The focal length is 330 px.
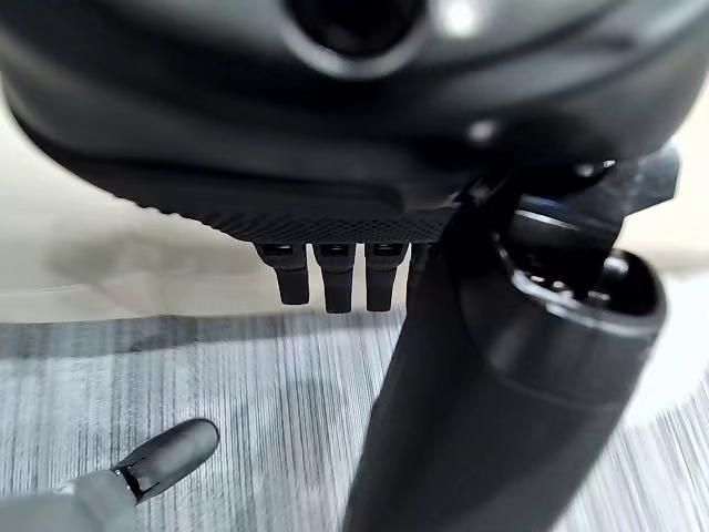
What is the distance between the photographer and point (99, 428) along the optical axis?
516 millimetres

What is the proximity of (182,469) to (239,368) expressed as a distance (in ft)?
0.542

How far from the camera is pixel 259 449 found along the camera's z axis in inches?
21.88

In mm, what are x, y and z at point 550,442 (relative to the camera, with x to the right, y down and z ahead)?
(33, 30, 62)

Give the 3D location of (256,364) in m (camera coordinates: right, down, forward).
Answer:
(-0.204, 0.153, 0.602)

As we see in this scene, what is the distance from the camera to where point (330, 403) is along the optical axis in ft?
1.967

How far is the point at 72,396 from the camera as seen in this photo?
20.47 inches

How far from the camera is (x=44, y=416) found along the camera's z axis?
505 millimetres

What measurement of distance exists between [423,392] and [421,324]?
0.56 inches

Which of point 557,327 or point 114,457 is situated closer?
point 557,327

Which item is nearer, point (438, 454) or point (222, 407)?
point (438, 454)

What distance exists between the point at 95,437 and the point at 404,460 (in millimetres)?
642

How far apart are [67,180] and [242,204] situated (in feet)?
1.095

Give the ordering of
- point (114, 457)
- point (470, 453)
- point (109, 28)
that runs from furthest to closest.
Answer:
1. point (114, 457)
2. point (470, 453)
3. point (109, 28)

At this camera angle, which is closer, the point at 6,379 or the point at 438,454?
the point at 438,454

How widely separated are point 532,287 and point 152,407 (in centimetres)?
65.1

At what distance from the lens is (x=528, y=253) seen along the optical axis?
0.201 ft

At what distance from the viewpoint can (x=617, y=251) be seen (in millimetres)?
62

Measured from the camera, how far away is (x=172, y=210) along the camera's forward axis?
0.070 meters

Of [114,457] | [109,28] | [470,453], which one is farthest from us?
[114,457]

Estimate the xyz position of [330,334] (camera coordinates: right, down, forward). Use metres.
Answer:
(-0.076, 0.106, 0.644)

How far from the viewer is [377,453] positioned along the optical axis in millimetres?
84

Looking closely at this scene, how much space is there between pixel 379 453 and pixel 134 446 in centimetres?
60.8
